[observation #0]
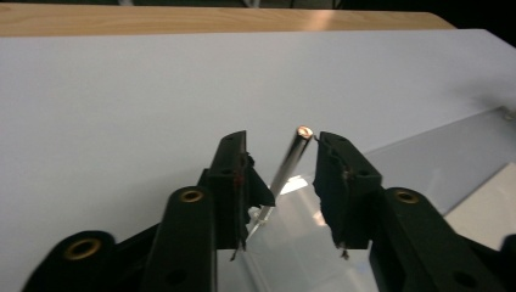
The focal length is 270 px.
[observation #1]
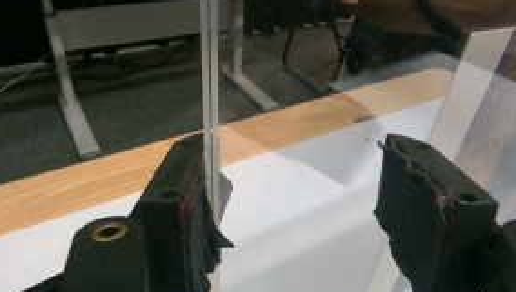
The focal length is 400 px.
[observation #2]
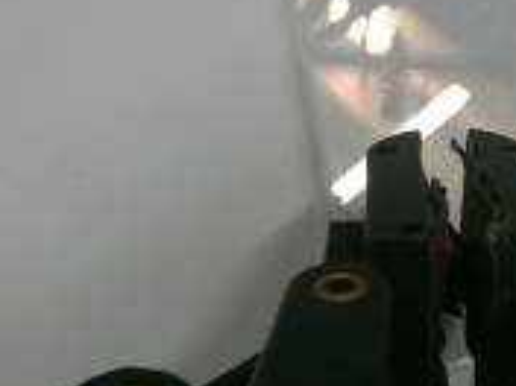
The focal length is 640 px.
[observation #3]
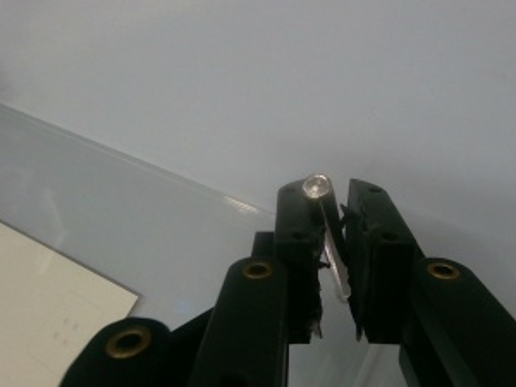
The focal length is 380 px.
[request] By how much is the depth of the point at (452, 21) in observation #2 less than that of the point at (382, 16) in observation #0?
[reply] 31.0 centimetres.
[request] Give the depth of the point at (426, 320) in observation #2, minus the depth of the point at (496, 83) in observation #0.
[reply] -26.2 centimetres.
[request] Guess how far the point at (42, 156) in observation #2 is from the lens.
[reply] Around 13.8 centimetres.
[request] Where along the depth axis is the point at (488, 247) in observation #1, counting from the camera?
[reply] Around 7.0 centimetres.
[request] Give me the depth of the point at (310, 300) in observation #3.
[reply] Around 7.9 centimetres.
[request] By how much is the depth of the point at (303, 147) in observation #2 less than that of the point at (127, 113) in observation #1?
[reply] 151.8 centimetres.
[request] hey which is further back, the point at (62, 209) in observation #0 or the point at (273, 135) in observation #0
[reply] The point at (273, 135) in observation #0.
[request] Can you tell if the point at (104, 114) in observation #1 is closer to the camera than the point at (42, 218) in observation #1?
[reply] No.
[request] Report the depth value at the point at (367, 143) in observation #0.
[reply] Around 20.3 centimetres.
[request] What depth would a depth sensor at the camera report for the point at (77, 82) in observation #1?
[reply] Around 183.9 centimetres.
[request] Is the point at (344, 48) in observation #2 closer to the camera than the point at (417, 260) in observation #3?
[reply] No.
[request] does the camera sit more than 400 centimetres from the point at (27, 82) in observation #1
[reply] No.
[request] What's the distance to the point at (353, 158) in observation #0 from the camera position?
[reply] Around 8.3 centimetres.
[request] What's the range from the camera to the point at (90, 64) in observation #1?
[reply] Around 198.0 centimetres.
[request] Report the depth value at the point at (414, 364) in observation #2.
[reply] Around 7.8 centimetres.
